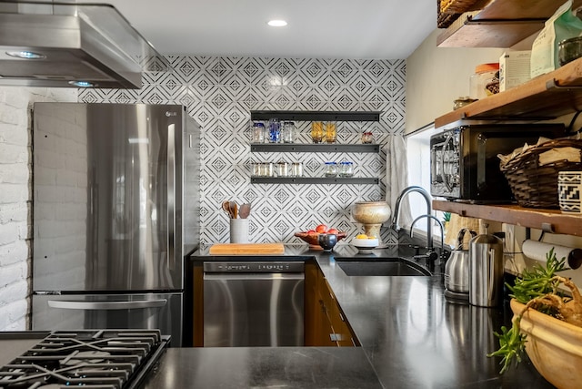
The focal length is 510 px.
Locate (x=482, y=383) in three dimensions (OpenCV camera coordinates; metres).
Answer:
(0.42, 0.41, 1.11)

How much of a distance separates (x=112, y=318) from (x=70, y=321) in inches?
10.2

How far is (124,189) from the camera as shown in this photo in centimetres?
321

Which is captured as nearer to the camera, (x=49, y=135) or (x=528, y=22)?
(x=528, y=22)

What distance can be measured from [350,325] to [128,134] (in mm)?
2145

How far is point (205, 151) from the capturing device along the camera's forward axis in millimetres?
4113

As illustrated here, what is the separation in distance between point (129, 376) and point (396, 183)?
3.10m

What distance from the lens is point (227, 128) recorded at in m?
4.11

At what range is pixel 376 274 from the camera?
3.35 metres

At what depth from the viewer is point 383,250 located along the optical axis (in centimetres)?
376

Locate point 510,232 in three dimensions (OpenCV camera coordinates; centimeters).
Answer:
(91, 16, 210)

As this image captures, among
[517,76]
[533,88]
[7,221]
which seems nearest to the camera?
[533,88]

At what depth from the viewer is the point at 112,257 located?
126 inches

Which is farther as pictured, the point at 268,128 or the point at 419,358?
the point at 268,128

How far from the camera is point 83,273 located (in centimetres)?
319

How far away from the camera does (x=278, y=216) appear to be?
4.15 meters

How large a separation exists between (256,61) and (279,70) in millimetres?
198

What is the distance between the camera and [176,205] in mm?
3240

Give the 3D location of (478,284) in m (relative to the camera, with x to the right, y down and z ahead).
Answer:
(0.70, 0.34, 1.90)

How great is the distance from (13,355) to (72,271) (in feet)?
6.36

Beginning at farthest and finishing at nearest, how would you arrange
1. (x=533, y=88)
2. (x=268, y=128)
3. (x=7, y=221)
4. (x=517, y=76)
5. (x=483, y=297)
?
(x=268, y=128) → (x=7, y=221) → (x=483, y=297) → (x=517, y=76) → (x=533, y=88)

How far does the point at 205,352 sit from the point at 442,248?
1665mm

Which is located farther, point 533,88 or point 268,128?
point 268,128
